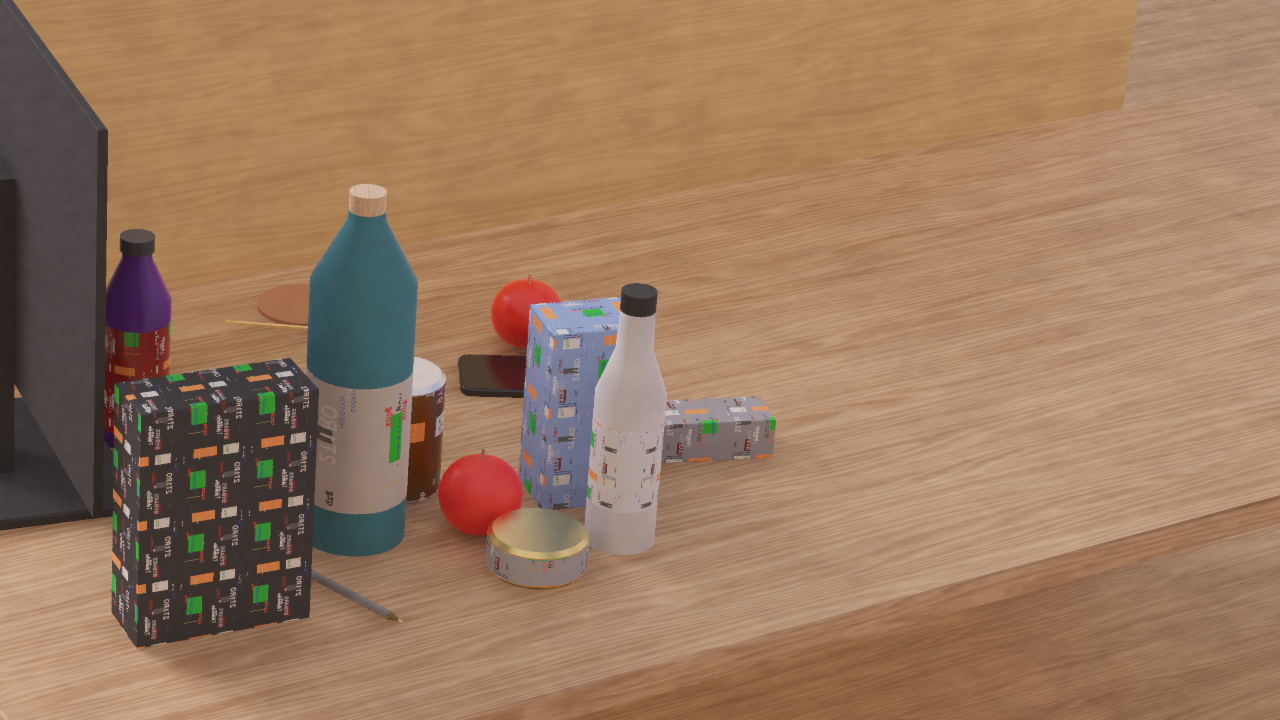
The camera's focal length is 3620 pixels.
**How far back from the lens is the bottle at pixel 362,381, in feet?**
It's roughly 9.6 ft from the lens.

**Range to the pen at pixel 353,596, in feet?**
Around 9.6 ft.

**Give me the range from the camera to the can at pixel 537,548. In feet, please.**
Depth: 9.7 ft.

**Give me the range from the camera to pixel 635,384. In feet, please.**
Estimated at 9.8 ft.

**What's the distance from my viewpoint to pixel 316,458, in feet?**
Close to 9.8 ft.

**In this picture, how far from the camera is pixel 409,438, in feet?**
About 9.9 ft.

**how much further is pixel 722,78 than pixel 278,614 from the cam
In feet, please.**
3.5 ft, approximately.

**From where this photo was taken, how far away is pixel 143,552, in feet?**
9.2 ft or so.

